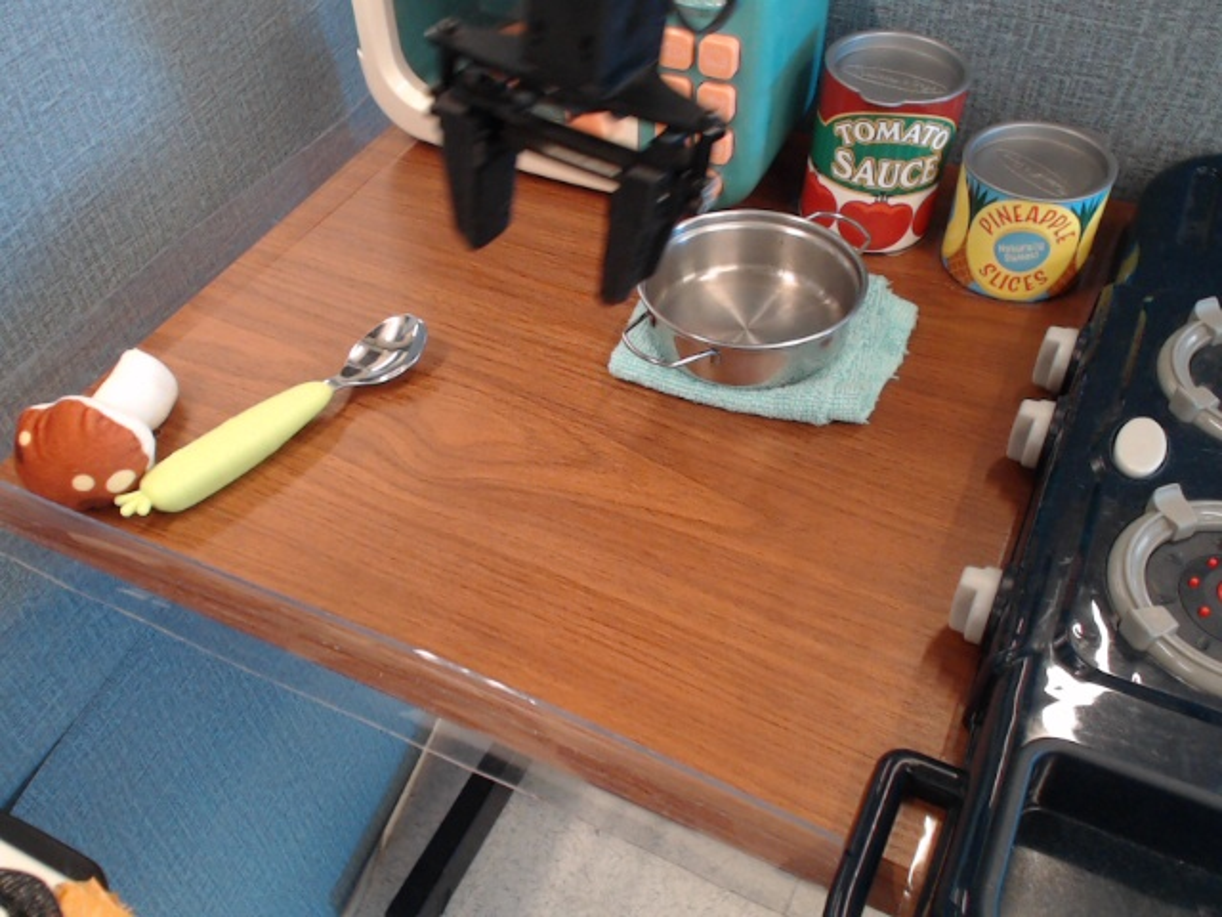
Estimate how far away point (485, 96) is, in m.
0.373
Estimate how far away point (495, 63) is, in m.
0.356
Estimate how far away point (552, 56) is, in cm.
34.3
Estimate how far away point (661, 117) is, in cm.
34.2
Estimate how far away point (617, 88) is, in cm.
35.3
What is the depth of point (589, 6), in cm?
32.8
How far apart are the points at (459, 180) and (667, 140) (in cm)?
7.3
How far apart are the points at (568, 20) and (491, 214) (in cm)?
8.4
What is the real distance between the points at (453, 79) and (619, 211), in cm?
7.3
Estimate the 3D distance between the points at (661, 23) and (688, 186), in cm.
5.5
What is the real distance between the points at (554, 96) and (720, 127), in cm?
5.1
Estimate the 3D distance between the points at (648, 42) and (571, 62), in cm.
3.2
